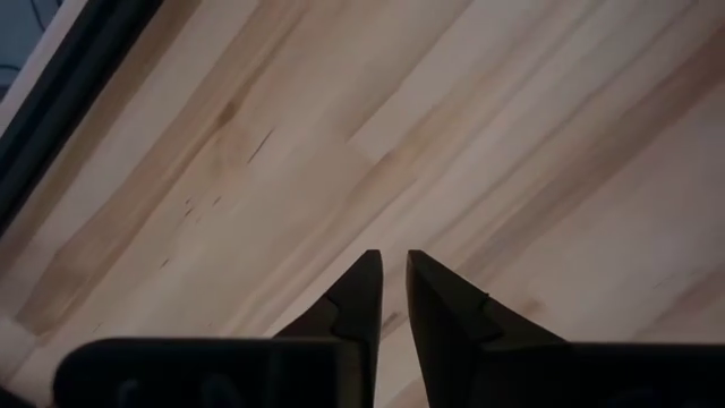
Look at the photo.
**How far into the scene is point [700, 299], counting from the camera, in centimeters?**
Close to 26.7 centimeters.

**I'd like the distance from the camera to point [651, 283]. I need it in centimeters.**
I'd estimate 26.3 centimeters.

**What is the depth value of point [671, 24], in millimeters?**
214 millimeters.

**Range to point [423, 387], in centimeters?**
It's roughly 28.6 centimeters from the lens.

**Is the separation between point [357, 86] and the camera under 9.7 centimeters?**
No.

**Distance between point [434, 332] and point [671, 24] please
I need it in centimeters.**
Best guess: 25.2 centimeters.

